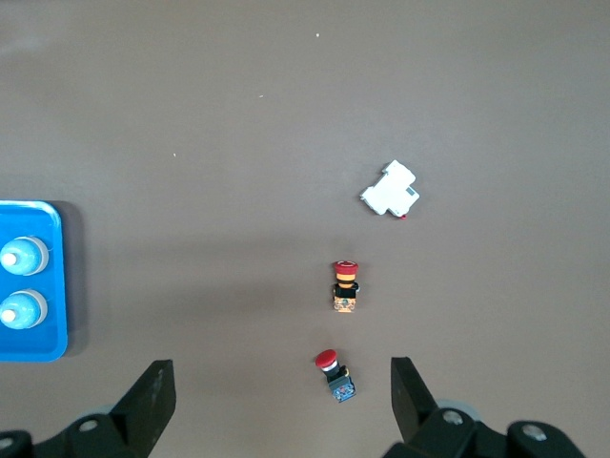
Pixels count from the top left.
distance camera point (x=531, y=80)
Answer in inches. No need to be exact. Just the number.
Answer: 22
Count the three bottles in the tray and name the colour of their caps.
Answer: There are only two bottles, with white caps.
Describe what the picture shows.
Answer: Black gripper fingers reach in from the bottom over a plain grey surface holding two small toy figures, a small white toy-like object and, at the left edge, a blue tray with two light blue bottles in it.
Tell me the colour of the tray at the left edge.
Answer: The tray is blue.
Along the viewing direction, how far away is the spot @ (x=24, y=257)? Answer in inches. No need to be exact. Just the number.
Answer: 23
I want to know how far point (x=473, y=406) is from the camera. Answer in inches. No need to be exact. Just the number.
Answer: 24
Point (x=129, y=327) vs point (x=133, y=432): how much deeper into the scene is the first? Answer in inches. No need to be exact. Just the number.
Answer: 20
